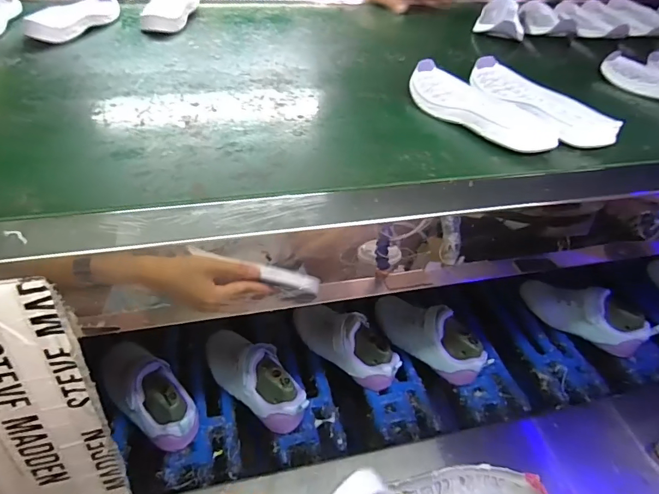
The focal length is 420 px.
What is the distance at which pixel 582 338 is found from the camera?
733 millimetres

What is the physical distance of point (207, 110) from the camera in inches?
17.63

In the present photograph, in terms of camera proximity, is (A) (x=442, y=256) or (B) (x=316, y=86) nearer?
(B) (x=316, y=86)

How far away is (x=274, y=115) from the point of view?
0.45 meters

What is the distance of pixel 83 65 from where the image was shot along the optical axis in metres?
0.52

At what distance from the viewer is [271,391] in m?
0.55

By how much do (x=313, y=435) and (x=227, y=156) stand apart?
393 mm

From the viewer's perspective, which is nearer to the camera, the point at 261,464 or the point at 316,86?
the point at 316,86

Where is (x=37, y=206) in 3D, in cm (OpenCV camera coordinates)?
(-22.7, -3.2, 31.1)

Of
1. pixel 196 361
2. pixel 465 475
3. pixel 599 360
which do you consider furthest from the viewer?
pixel 599 360

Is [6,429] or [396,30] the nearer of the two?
[6,429]

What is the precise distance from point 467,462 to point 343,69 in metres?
0.54

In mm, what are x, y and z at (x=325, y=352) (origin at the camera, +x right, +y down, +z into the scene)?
(-8, 160, 645)

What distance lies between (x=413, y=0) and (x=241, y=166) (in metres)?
0.69

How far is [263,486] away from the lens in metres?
0.48

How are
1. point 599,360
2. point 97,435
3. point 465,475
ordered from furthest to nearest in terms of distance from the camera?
point 599,360, point 465,475, point 97,435

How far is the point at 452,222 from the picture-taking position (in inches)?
30.79

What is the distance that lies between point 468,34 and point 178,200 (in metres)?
0.65

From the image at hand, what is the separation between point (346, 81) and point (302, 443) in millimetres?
479

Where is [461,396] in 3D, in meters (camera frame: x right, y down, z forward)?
(0.197, 0.224, 0.654)

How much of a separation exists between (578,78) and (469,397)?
497 mm

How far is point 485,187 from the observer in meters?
0.36

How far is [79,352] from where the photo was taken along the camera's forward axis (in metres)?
0.31
